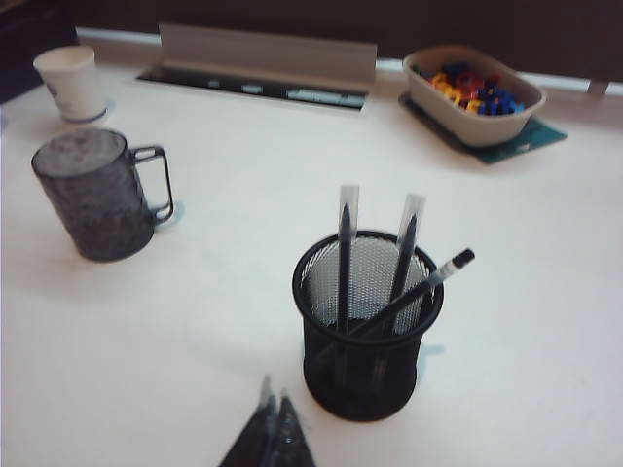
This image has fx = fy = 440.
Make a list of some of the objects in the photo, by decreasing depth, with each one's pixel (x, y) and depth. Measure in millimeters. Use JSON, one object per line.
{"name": "green board", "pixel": [535, 134], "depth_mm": 564}
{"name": "white paper cup", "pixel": [69, 73], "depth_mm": 539}
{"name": "beige plastic container", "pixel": [471, 129], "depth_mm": 506}
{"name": "black pen", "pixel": [348, 194], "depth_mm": 477}
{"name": "dark gray mug", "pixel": [90, 177], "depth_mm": 357}
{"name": "black pencil", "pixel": [345, 242], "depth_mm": 287}
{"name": "black pencil", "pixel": [407, 246], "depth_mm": 280}
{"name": "black mesh pen holder", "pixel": [372, 377], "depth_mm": 273}

